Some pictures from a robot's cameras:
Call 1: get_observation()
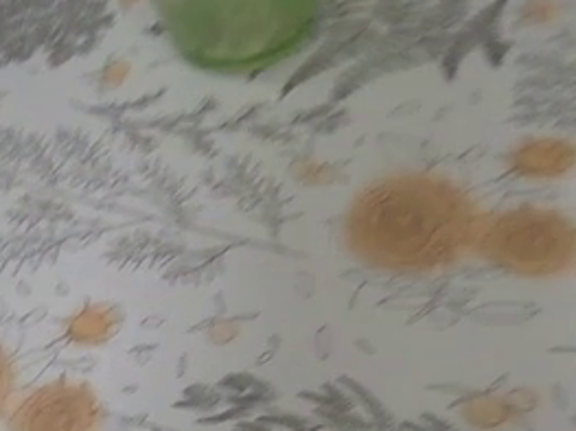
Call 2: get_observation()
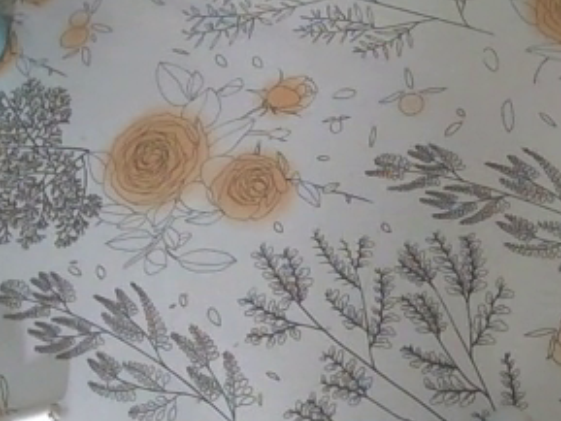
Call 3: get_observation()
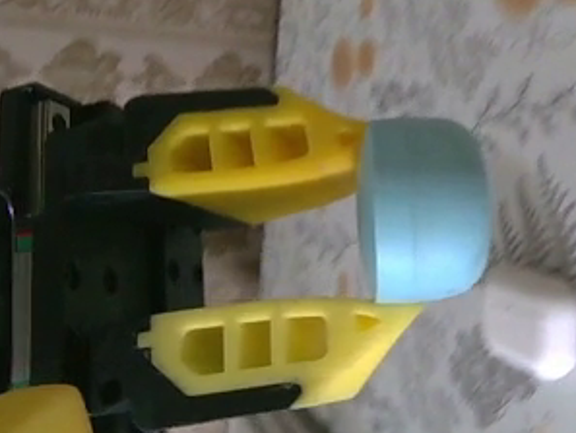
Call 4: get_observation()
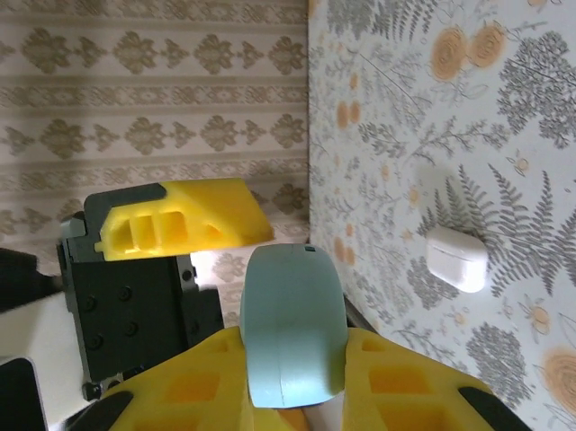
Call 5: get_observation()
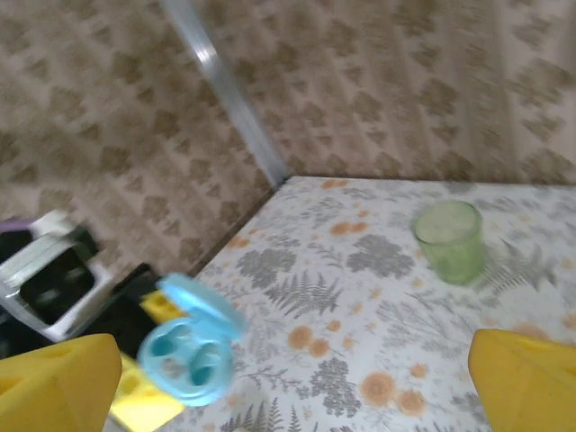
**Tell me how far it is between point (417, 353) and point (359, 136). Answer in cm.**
45.9

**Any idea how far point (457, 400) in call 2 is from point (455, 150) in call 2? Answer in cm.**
8.5

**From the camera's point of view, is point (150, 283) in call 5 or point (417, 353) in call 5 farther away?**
point (417, 353) in call 5

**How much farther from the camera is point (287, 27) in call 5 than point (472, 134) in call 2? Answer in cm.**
40.5

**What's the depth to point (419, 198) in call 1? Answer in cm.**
32.5

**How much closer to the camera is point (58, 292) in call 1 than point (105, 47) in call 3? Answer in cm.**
41.6

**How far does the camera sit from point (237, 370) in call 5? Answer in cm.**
54.4

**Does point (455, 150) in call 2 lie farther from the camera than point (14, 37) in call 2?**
no

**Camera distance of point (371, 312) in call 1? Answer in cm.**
29.5

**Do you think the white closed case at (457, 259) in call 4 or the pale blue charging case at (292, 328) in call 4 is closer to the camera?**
pale blue charging case

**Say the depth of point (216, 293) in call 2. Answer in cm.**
26.2

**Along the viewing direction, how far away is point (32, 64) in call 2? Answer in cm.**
33.0

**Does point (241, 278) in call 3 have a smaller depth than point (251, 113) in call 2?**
no

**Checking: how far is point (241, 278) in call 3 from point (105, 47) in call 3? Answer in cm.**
26.9

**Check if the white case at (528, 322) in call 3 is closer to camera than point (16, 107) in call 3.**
no

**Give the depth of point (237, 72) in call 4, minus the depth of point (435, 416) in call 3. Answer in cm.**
21.3

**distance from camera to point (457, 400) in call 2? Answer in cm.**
22.6

